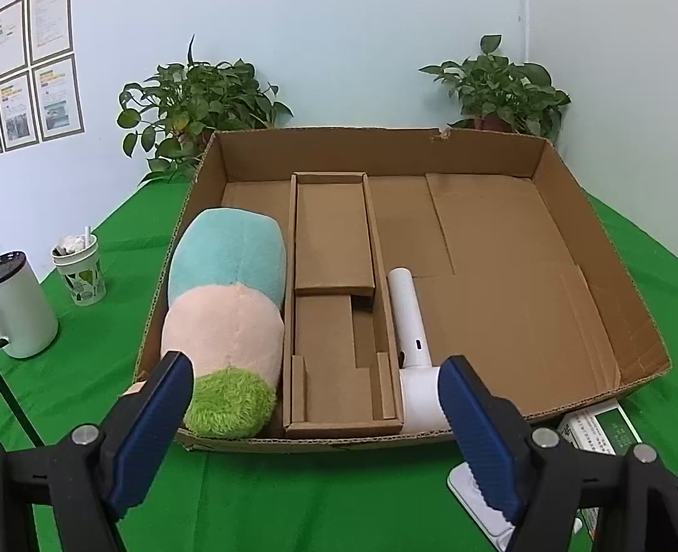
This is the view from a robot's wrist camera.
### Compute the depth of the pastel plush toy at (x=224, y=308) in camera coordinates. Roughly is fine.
24 centimeters

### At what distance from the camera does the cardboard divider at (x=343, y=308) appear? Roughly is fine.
32 centimeters

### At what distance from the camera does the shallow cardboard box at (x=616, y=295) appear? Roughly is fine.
33 centimeters

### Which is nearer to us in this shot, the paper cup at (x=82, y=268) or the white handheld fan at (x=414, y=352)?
the white handheld fan

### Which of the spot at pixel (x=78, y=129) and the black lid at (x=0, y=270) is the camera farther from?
the spot at pixel (x=78, y=129)

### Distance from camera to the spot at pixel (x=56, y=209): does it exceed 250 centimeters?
no

